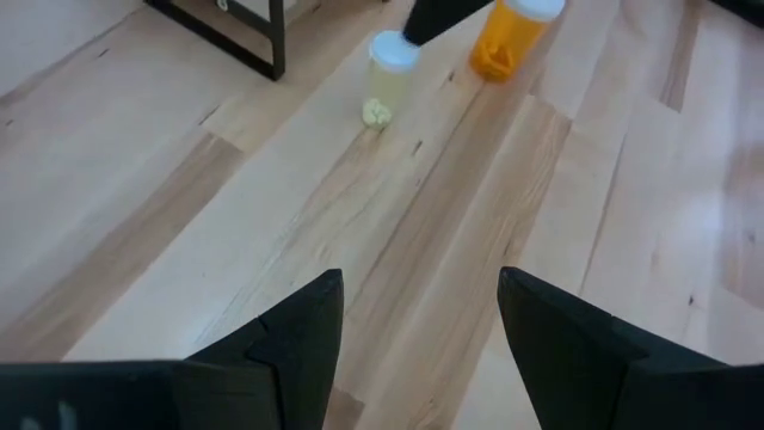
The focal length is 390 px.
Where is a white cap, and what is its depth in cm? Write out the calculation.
Position in the image: (394, 51)
Edges: (375, 36), (413, 67)
Size in pixels = √((413 - 375)² + (67 - 36)²) = 49 px
Physical size ≈ 2.8 cm
Distance from the camera = focal length × physical size / size in pixels = 390 × 2.8 / 49 = 22.3 cm
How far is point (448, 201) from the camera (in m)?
0.25
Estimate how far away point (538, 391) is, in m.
0.08
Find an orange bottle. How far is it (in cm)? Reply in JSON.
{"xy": [518, 22], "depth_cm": 25.9}
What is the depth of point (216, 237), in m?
0.21
